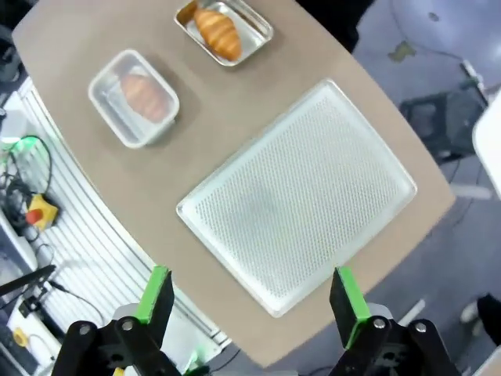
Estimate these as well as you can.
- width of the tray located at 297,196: 409 millimeters.
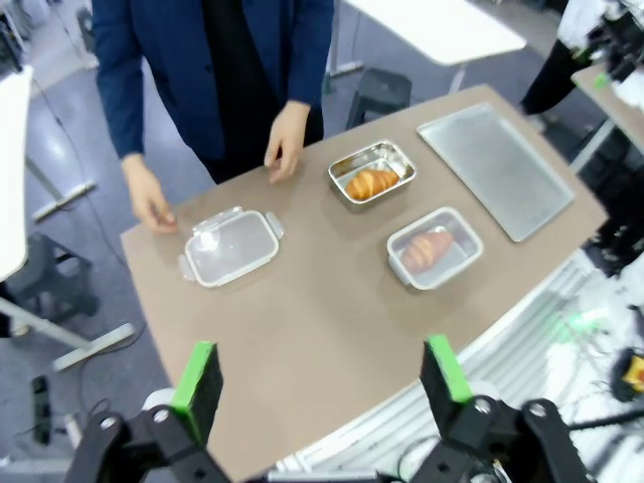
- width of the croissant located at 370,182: 61 millimeters.
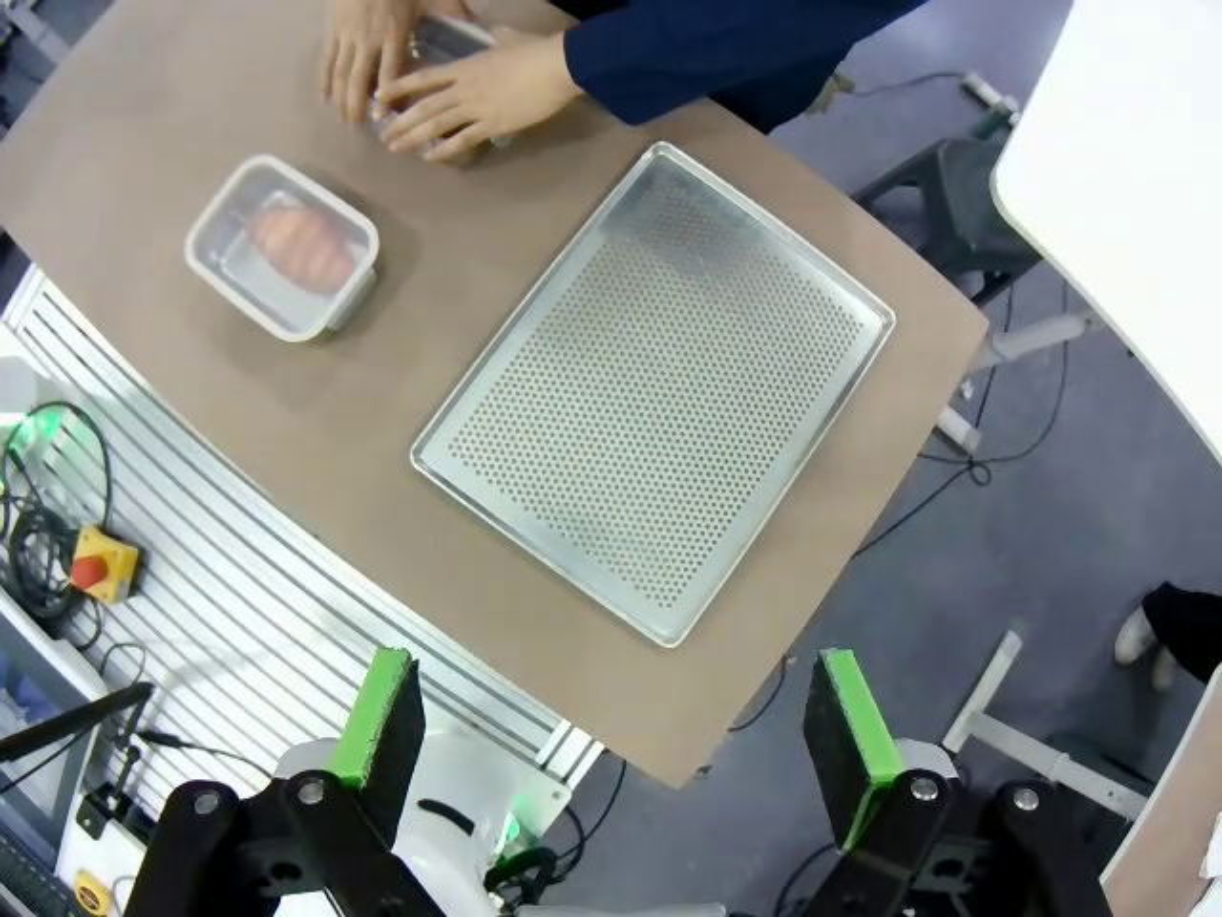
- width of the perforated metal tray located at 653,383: 309 millimeters.
